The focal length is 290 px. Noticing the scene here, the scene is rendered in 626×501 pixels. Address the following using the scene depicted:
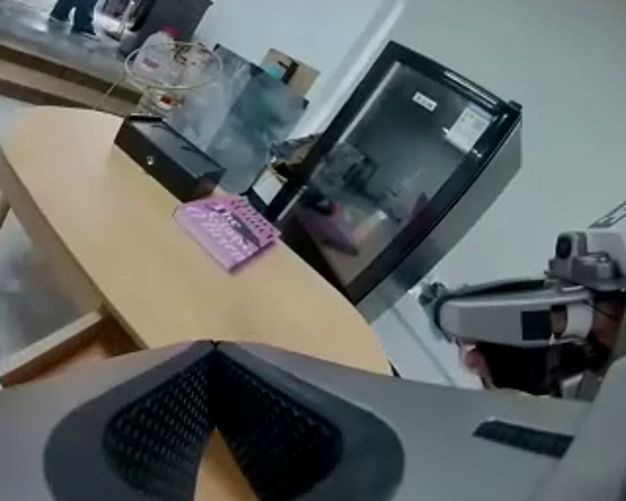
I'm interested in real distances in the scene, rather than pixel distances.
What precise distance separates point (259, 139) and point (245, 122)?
0.598ft

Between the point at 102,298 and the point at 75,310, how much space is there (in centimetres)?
52.6

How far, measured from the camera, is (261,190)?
1.989m

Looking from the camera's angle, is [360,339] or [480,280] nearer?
[360,339]

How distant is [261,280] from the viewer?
58.2 centimetres

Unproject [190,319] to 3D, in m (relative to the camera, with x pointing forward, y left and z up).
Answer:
(0.388, 0.164, -0.102)

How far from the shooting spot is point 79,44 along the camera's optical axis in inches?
58.68

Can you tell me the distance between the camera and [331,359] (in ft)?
1.822

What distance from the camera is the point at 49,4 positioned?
170.6 centimetres

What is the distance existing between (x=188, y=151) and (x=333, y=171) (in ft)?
1.349

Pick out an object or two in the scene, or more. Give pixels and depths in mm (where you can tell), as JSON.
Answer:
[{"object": "dark glass cabinet", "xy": [409, 184]}, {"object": "table", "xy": [126, 243], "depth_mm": 388}]

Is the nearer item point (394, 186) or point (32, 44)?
point (394, 186)

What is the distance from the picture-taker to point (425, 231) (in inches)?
28.80

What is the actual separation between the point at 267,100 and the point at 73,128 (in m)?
1.222

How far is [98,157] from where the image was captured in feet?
1.557

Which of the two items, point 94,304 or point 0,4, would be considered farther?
point 0,4

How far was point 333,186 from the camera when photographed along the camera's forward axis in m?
0.851

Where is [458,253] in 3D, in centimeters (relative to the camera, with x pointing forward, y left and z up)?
(156.7, -75.7, -3.1)
